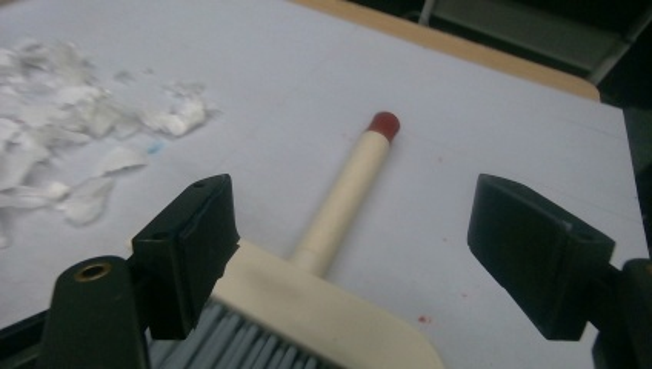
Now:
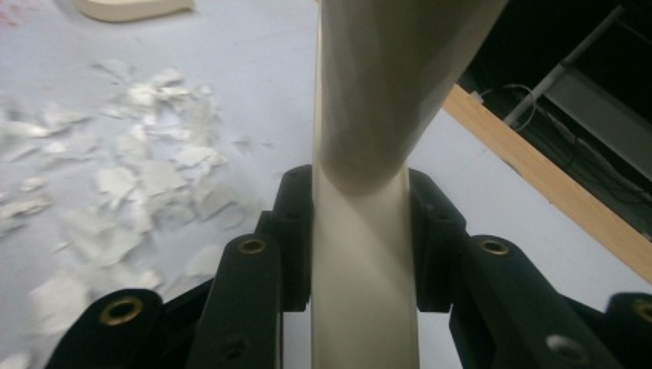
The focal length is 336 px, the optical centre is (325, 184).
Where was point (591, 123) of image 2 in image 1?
[480, 24]
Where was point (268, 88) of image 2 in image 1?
[135, 32]
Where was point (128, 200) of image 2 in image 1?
[15, 143]
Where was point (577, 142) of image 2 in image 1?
hidden
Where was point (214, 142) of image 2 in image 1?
[92, 82]
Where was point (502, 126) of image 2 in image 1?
[373, 13]
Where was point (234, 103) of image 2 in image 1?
[104, 50]
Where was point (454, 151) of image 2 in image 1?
[329, 35]
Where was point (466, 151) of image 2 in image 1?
[341, 32]
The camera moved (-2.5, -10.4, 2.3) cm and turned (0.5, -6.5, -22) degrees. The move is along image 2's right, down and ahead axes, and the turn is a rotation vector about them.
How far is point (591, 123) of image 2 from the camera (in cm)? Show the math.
In image 1: (480, 24)
Lens distortion: small
With the camera's turn undone = (480, 24) rotated by (-0.5, 6.5, 22) degrees = (581, 98)
Shift in y = 98 - 123 = -25 px
Pixels from centre = 98 - 184 = -86 px
Depth = (focal length * move down - pixels from centre * move ahead) / shift = (336 * (-10.4) - (-86) * 2.3) / (-25) = (-3494.4 - (-197.8)) / (-25) = -3296.6 / (-25) = 131.9 cm
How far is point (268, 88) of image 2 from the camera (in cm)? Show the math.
In image 1: (135, 32)
Lens distortion: small
With the camera's turn undone = (135, 32) rotated by (-0.5, 6.5, 22) degrees = (247, -8)
Shift in y = -8 - 88 = -96 px
Pixels from centre = -8 - 184 = -192 px
Depth = (focal length * move down - pixels from centre * move ahead) / shift = (336 * (-10.4) - (-192) * 2.3) / (-96) = (-3494.4 - (-441.6)) / (-96) = -3052.8 / (-96) = 31.8 cm
